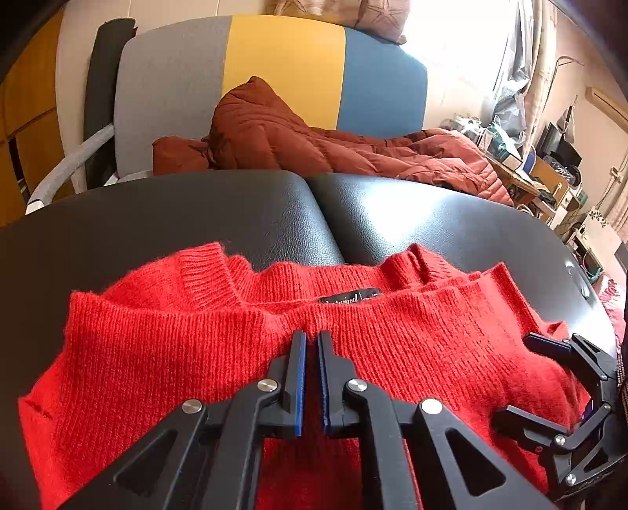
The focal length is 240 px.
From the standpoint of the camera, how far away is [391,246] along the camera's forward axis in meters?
0.219

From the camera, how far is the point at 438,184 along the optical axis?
39.2 centimetres

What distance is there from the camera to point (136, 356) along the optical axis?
0.092 meters

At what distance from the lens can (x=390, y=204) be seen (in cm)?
27.5

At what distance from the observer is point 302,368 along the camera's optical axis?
0.089m

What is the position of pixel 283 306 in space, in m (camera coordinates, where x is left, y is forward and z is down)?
(0.015, 0.139, 0.019)

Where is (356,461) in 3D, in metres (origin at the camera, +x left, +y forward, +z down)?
(-0.020, 0.079, 0.081)

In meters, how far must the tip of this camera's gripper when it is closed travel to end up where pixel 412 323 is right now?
0.063

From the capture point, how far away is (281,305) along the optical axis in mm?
139

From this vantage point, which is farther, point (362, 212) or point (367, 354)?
point (362, 212)

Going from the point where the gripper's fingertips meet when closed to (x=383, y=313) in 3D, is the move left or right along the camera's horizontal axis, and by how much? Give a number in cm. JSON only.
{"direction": "right", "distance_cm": 4.4}

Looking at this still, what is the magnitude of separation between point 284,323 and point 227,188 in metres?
0.182

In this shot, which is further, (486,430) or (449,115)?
(449,115)

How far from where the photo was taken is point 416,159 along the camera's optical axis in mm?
582

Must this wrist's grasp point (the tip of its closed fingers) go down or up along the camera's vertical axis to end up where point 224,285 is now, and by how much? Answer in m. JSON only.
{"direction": "up", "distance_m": 0.028}

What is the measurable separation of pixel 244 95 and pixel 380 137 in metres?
0.525

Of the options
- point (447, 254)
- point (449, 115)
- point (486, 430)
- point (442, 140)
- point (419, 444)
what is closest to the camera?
point (419, 444)

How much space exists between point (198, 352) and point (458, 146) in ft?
2.720

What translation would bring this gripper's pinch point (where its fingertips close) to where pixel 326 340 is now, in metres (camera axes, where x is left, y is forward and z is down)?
(-0.008, -0.021, -0.004)

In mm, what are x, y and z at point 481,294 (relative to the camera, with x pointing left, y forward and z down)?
(-143, 163, 17)

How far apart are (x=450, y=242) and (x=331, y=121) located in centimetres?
64.5

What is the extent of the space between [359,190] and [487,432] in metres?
0.279

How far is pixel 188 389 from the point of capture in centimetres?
9.2

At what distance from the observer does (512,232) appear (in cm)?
33.4

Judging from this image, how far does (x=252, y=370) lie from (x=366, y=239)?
16.2 cm

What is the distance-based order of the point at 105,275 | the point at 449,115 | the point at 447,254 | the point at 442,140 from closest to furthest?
the point at 105,275 → the point at 447,254 → the point at 442,140 → the point at 449,115
